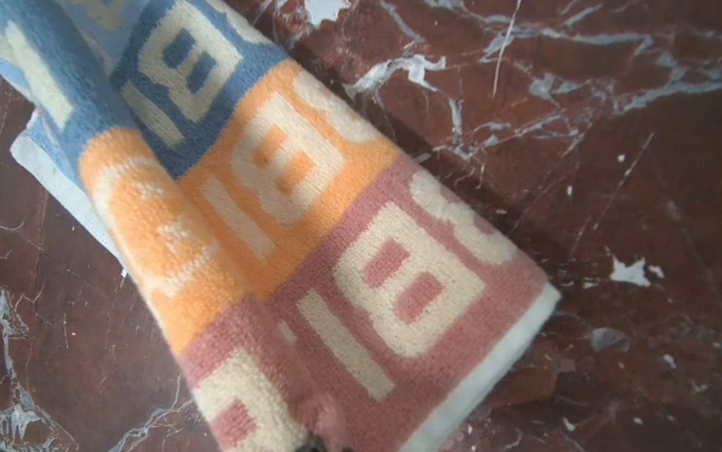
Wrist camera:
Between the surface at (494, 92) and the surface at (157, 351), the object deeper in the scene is the surface at (157, 351).
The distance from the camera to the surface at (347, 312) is 0.125 m.
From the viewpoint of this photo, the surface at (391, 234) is 0.129 m away.
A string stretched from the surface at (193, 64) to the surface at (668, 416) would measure 0.215 m.
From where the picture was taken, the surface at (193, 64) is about 0.154 m away.
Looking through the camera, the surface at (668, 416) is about 0.131 m away.
